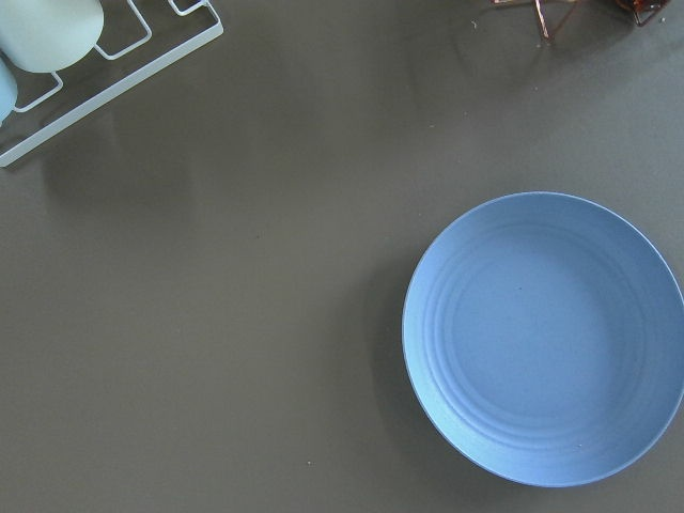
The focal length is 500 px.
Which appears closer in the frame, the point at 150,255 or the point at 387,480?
the point at 387,480

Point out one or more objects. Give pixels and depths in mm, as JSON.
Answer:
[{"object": "plate", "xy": [546, 337], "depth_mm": 407}]

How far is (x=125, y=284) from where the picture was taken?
413 millimetres

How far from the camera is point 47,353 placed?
1.325ft

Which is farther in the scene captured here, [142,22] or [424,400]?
[142,22]

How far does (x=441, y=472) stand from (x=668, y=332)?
210 millimetres

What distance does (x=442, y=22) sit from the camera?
0.453 metres

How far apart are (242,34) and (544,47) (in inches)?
10.81

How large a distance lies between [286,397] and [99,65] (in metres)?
0.333

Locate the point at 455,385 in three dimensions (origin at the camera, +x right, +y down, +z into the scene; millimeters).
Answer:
(91, 101, 398)

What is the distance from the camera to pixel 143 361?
0.404 m

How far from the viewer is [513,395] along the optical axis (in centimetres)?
40.0

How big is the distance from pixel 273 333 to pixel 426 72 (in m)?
0.267

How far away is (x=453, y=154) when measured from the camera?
43.5 centimetres

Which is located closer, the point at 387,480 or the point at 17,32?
the point at 17,32

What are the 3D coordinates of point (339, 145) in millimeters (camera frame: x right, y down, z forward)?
(-3, -99, 434)

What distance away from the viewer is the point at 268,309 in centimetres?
41.2

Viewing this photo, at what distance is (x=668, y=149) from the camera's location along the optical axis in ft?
1.434
